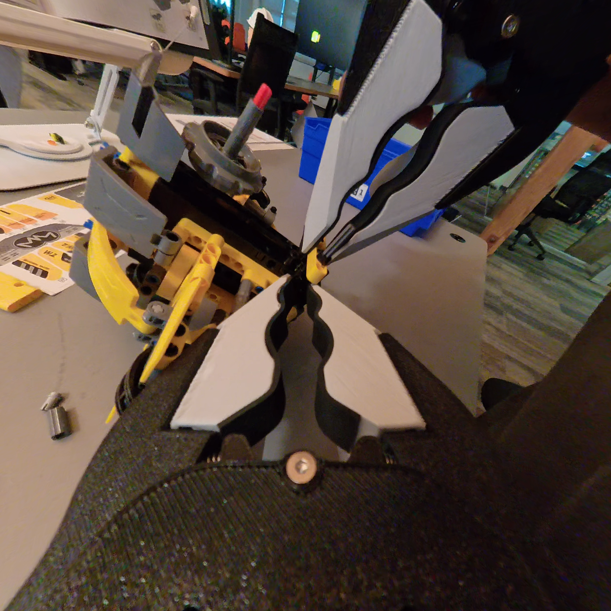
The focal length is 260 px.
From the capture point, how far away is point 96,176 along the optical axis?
10.0 cm

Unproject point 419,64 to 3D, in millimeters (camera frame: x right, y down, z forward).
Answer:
(43, -90, 96)

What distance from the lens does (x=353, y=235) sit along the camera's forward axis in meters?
0.130

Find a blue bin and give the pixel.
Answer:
(314,155)

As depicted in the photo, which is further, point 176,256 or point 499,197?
point 499,197

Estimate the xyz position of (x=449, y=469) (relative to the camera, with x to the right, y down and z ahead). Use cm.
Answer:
(3.1, 3.5, 5.6)

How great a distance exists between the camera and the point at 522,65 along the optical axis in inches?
3.83

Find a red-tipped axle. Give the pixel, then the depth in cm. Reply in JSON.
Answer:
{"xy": [261, 97], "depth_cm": 10.5}

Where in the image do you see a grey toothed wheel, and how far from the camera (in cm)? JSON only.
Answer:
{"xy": [221, 165], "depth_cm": 11.4}

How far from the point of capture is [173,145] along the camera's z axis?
4.03 inches

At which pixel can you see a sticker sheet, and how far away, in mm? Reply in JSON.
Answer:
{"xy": [30, 238], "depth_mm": 230}

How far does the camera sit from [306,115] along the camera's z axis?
2859mm

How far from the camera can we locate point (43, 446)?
13.5 centimetres

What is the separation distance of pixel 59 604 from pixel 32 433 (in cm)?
15.2

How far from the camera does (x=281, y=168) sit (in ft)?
1.795

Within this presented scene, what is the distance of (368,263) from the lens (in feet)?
1.194

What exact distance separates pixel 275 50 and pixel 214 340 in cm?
233.6

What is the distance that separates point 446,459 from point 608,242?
4737mm

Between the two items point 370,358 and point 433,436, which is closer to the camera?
point 433,436

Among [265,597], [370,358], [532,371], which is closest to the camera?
[265,597]

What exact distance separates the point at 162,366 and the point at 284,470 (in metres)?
0.069
